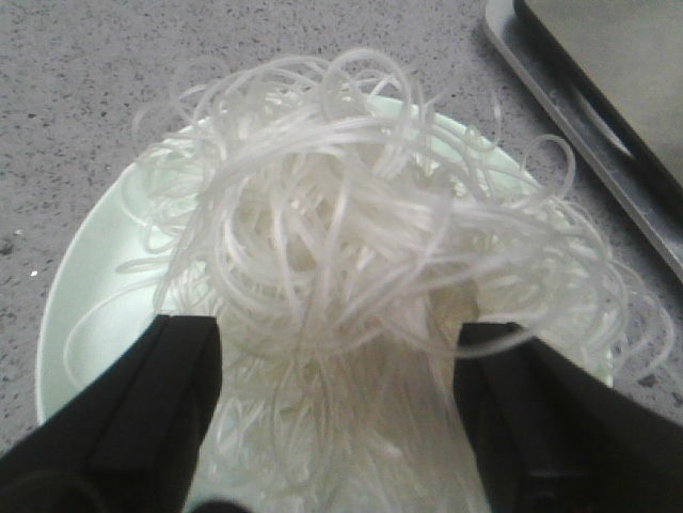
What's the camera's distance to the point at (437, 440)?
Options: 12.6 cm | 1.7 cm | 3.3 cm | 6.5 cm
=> 12.6 cm
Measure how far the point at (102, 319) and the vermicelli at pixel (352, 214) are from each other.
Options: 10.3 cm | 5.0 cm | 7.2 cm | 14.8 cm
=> 10.3 cm
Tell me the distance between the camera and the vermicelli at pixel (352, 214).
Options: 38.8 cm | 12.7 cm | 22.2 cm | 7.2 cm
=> 12.7 cm
